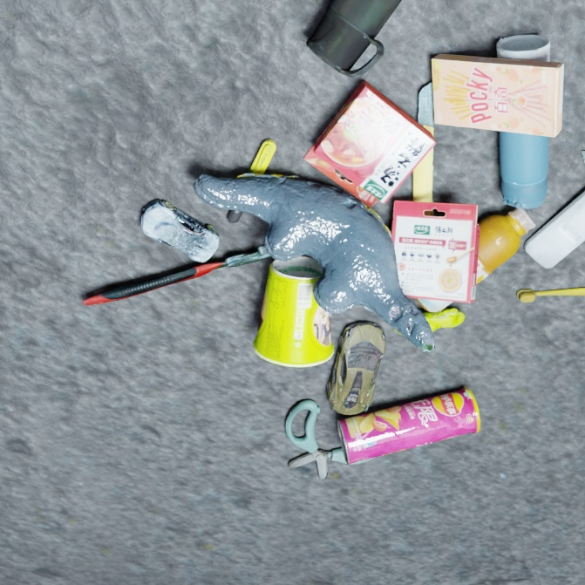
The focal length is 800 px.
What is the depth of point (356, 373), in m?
1.161
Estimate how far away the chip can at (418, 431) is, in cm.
122.4
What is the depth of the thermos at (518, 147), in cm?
100.9
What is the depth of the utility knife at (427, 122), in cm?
103.2
